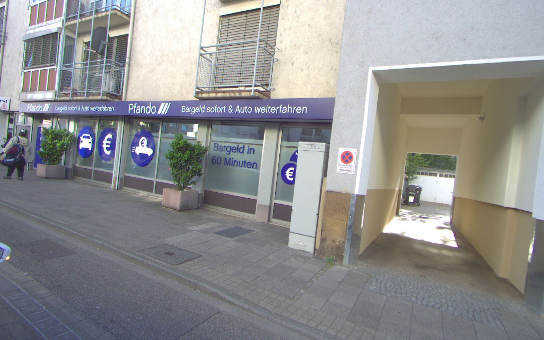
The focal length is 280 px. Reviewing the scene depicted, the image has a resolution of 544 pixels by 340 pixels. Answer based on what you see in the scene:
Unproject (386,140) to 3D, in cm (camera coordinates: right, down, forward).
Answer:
(278, -88, 687)

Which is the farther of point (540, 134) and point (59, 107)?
point (59, 107)

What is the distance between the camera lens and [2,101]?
45.2 ft

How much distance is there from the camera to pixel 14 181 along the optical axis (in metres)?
9.31

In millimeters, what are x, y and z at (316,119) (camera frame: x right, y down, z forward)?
(909, -1181, 5879)

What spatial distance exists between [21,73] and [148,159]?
32.8 feet

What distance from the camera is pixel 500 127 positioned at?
19.5 ft

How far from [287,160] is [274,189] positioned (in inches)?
29.3

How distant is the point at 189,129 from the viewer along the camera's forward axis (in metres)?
11.6

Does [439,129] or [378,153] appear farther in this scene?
[439,129]

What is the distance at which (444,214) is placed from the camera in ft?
55.4

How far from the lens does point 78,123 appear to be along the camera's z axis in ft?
36.8

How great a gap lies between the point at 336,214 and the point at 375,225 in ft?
8.31

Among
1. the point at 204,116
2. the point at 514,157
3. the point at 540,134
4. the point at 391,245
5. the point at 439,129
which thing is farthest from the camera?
the point at 439,129

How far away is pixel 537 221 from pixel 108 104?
11.0 meters

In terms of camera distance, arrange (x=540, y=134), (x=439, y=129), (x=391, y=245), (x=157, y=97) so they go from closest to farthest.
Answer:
(x=540, y=134)
(x=391, y=245)
(x=157, y=97)
(x=439, y=129)

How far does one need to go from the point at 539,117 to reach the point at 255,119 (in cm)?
517

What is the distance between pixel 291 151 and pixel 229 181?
316 cm

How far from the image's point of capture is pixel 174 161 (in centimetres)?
704

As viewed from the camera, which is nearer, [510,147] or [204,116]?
[510,147]

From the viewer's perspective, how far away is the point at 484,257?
6237 millimetres

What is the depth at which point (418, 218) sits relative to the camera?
43.8 feet

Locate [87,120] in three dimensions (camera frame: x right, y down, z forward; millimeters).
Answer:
(-7665, -2267, 11516)
